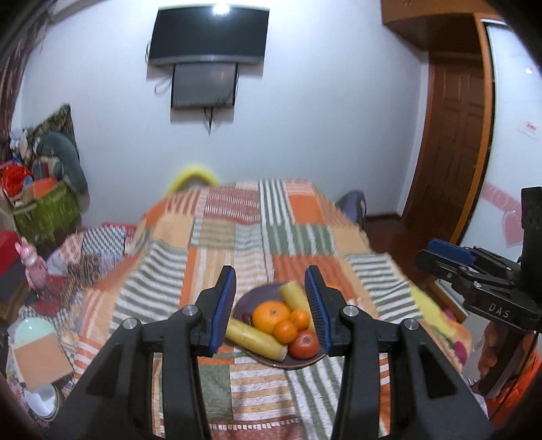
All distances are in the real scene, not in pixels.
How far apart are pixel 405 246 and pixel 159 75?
8.051 ft

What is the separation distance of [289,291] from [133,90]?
4.699ft

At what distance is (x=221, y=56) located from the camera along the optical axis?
94.0cm

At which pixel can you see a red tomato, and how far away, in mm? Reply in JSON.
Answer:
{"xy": [304, 344], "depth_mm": 269}

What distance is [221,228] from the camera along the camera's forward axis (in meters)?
0.571

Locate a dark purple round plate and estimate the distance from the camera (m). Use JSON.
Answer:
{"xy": [245, 302], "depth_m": 0.376}

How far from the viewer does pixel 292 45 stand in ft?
3.491

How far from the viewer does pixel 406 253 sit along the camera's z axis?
161.2cm

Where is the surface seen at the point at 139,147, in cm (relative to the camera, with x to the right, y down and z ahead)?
(-87.8, -47.0, 111.6)

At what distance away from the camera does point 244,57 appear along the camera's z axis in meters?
0.985

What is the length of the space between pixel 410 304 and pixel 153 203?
154.6cm

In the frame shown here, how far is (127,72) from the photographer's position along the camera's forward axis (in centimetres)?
83.7

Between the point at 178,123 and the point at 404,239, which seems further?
the point at 404,239

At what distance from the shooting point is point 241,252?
1.727 feet

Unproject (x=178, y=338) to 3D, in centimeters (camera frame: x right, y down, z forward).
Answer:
(-3.4, 4.3, 6.0)

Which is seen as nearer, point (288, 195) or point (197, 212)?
point (197, 212)

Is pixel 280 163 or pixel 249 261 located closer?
pixel 249 261

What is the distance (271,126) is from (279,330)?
132.2cm

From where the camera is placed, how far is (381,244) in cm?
171.2
